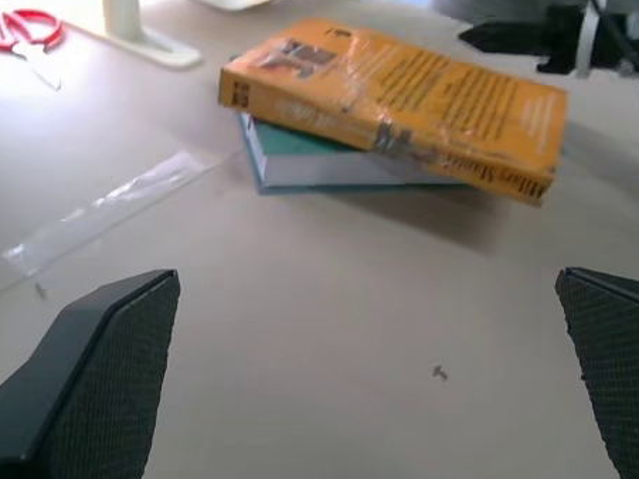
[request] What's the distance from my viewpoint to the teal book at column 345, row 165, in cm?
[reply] 38.1 centimeters.
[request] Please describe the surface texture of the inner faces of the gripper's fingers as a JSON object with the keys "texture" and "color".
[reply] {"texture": "fine grid of small ridges", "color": "dark grey"}
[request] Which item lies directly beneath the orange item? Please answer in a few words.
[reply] A teal hardcover book
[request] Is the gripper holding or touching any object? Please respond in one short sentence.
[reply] The gripper is not holding or touching any object.
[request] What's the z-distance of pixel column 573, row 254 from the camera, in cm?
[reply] 38.9 centimeters.
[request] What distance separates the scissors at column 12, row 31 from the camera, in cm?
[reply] 49.3 centimeters.
